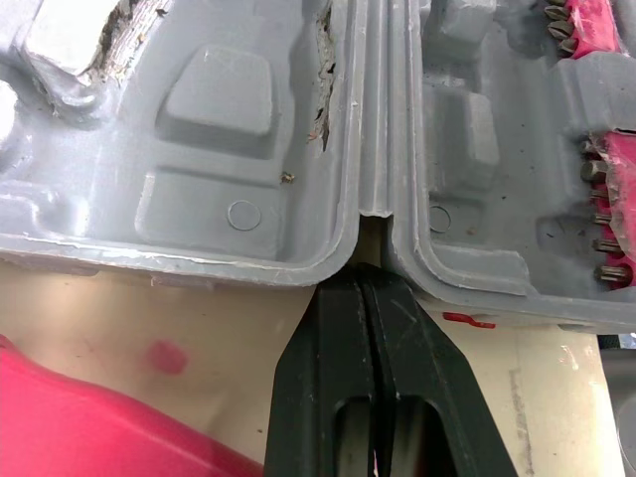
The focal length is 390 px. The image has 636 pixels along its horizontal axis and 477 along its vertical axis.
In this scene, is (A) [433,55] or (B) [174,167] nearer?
(B) [174,167]

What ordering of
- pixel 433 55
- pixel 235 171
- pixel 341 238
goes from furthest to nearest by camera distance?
pixel 433 55 > pixel 235 171 > pixel 341 238

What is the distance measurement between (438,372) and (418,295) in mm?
26

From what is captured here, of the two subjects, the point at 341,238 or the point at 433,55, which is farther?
the point at 433,55

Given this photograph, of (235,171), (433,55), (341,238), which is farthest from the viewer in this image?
(433,55)

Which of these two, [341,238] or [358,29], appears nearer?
[341,238]

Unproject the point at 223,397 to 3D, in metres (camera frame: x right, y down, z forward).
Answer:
(-0.024, 0.038, 0.095)

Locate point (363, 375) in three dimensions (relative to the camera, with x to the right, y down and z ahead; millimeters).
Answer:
(6, 20, 59)

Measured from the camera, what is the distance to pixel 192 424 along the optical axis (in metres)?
0.090

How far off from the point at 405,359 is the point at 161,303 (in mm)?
65

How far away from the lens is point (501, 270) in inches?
3.36

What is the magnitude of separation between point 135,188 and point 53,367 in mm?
46

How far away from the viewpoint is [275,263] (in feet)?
0.244

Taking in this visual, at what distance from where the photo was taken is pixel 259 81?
104 millimetres

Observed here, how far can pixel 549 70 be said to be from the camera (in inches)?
5.09

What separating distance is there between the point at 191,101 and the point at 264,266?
0.052 metres

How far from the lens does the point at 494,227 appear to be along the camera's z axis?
0.364 ft

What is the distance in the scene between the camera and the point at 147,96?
10.1cm

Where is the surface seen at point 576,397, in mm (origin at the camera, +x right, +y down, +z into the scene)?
(72, 45, 110)

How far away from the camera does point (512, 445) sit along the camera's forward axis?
0.339 ft

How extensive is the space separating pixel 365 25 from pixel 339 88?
0.069 ft

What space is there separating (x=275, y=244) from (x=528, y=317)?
0.060 metres

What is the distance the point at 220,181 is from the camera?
99 mm
